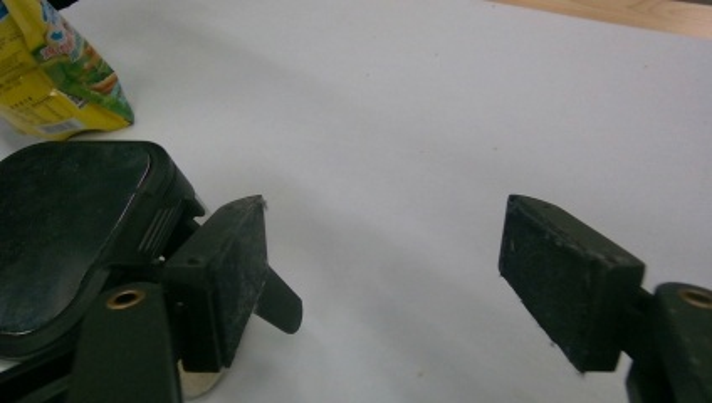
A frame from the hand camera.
spatial distance the surface at x=632, y=135 to the surface at x=314, y=284 (mm) = 190
measured distance the surface at x=573, y=235 to the surface at x=573, y=34 (mm) = 254
the surface at x=573, y=235 camera range (mm) = 75
